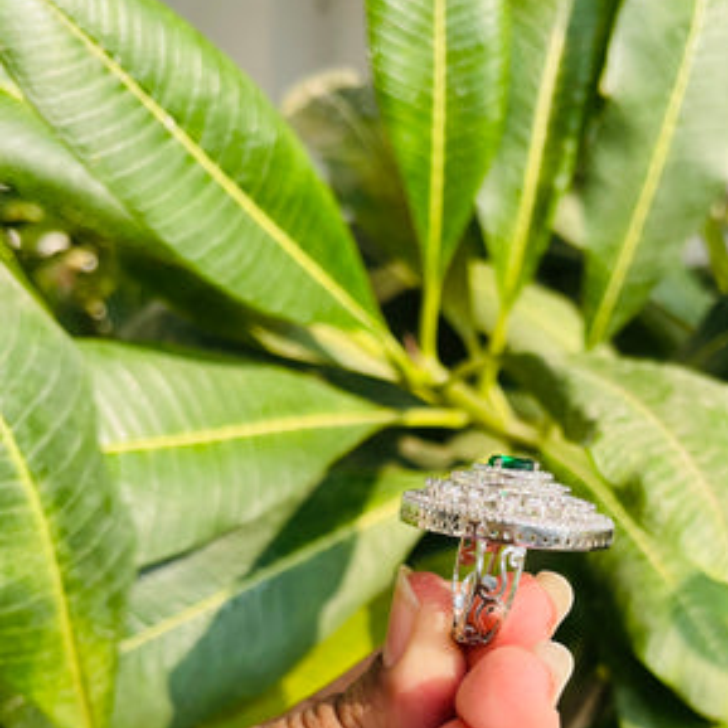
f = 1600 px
What distance separates the ring near 500,532 from the camera?
=> The depth at the ring near 500,532 is 20.8 cm.
